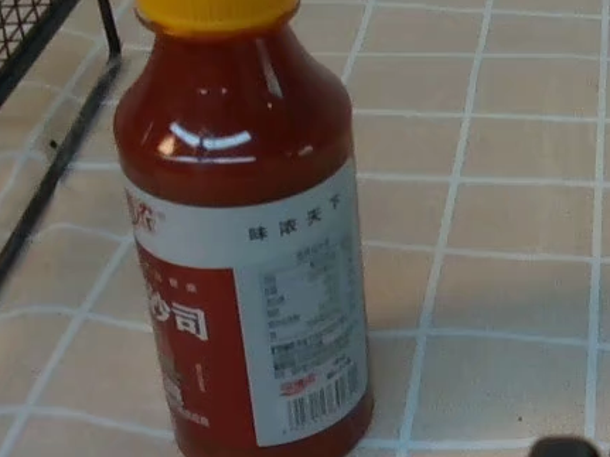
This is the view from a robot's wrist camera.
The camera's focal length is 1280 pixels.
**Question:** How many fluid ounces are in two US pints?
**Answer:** Two US pints are 32 US fluid ounces.

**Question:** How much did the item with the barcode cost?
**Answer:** Can't tell from the photo.

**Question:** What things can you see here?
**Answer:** A red bottle with a yellow cap, a checked surface, part of a black mesh rack, and a dark object at the bottom right corner.

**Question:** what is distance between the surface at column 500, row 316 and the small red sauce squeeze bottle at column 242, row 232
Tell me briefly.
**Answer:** Estimated: 11.6 centimeters.

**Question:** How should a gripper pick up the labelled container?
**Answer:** Grip it around the middle, keeping it upright.

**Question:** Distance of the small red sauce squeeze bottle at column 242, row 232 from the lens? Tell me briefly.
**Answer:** Roughly 26.8 centimeters.

